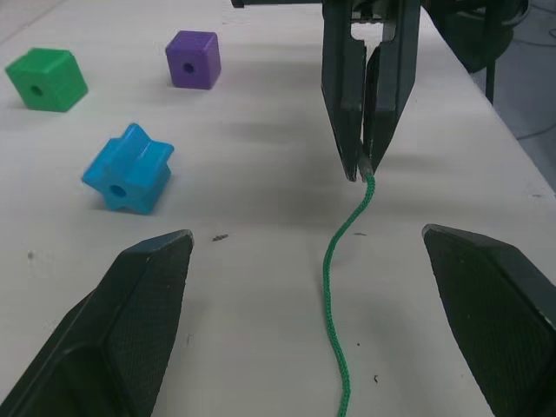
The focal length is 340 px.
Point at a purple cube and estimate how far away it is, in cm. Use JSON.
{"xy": [192, 52], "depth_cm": 20.8}
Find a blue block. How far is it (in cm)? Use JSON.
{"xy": [128, 173], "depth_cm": 13.8}
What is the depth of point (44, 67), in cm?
19.2
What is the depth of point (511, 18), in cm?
77.2
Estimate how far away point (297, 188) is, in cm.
16.3
